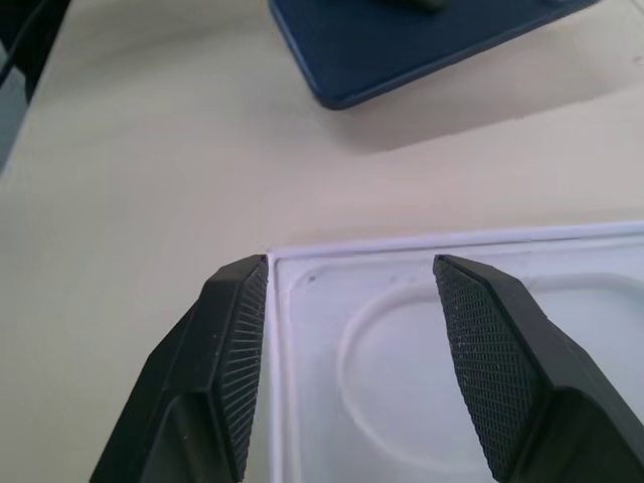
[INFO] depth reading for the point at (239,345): 6.9 cm
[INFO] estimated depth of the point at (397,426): 13.4 cm
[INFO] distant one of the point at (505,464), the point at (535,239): the point at (535,239)
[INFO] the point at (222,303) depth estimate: 7.1 cm
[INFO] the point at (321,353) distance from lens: 15.0 cm
